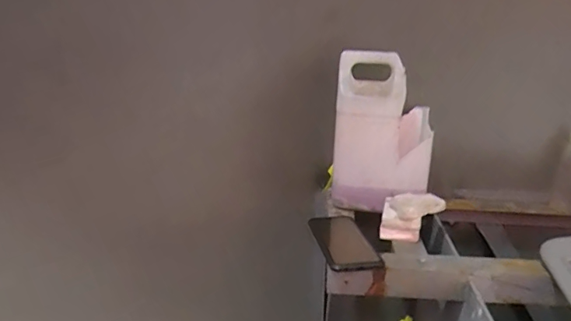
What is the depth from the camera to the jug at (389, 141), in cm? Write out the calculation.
Opposite edges: (389, 51), (380, 212)
Actual span across the view ≈ 29.5 cm
Span in the image = sqrt((389 - 380)^2 + (212 - 51)^2) = 161 px
Focal length ≈ 460 px
Distance from the camera = focal length * actual span / span in the image = 460 * 29.5 / 161 = 84.3 cm
